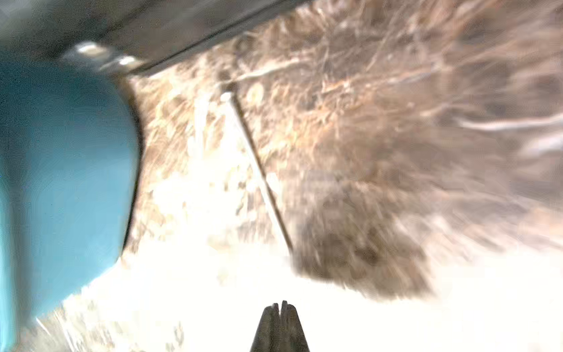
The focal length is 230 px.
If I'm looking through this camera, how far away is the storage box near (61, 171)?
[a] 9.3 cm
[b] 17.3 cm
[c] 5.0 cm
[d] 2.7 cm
a
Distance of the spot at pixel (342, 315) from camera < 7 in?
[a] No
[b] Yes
b
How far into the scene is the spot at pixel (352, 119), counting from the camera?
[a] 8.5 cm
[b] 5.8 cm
a
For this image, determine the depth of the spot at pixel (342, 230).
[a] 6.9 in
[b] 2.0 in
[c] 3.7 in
c
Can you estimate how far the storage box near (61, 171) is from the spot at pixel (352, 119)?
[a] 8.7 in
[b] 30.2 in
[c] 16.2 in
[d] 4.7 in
d
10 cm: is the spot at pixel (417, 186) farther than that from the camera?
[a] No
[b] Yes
a
